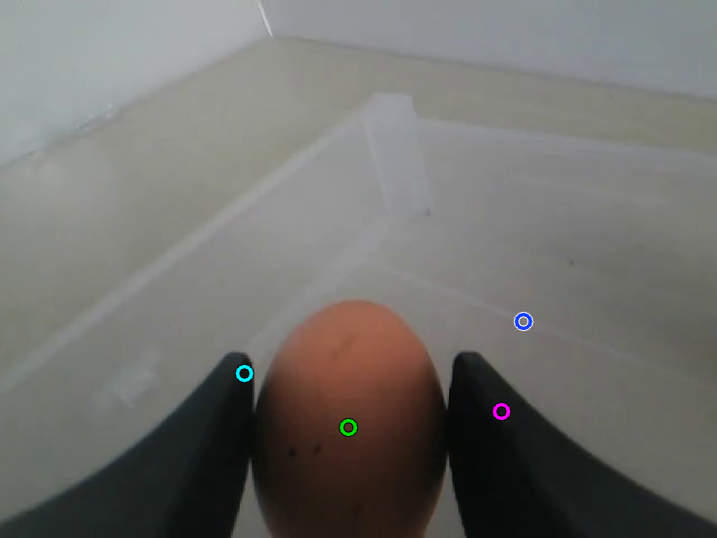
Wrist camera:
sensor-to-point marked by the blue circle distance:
0.22 metres
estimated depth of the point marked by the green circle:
0.10 metres
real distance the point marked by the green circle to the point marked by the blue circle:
0.14 metres
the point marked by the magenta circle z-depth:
0.09 metres
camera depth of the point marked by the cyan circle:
0.11 metres
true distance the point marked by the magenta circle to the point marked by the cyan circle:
0.05 metres
